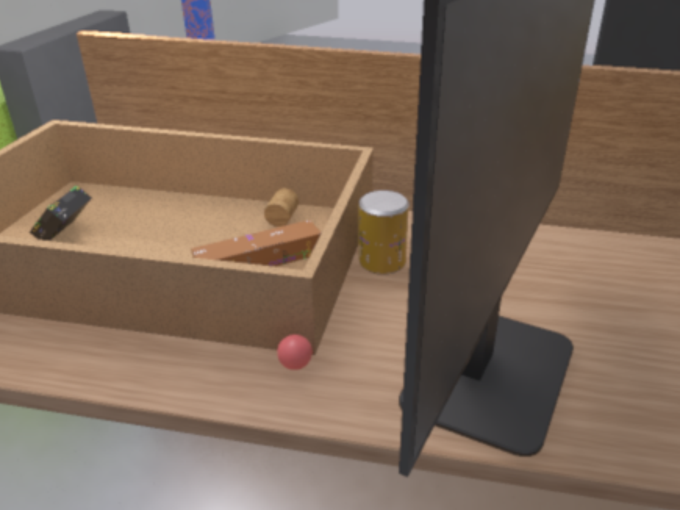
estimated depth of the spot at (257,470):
59.1in
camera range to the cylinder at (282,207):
41.0in
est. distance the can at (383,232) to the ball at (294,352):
9.6in
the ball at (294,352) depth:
29.3in
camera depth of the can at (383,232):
35.4in
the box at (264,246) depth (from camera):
36.9in
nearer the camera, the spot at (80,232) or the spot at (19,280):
the spot at (19,280)
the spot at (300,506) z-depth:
55.7in
